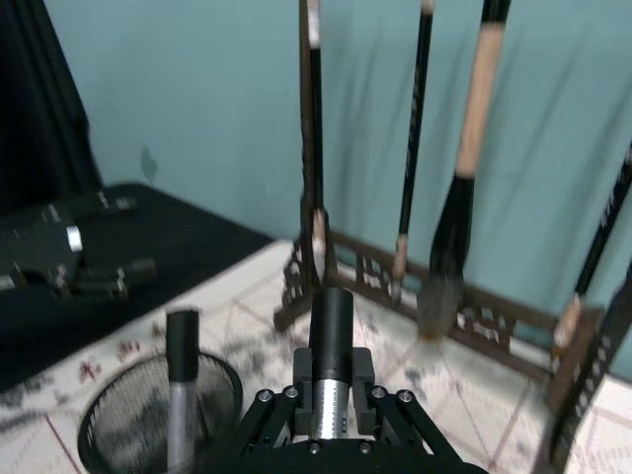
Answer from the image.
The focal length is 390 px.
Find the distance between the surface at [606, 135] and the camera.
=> 28.7 cm
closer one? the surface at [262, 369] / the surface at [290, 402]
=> The surface at [290, 402]
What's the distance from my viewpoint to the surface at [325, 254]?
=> 36.9 cm
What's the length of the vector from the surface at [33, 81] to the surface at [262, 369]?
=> 74.9 cm
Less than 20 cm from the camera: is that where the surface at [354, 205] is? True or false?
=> False
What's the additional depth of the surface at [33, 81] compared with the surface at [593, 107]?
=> 45.2 cm
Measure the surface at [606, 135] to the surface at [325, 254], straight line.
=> 24.1 cm
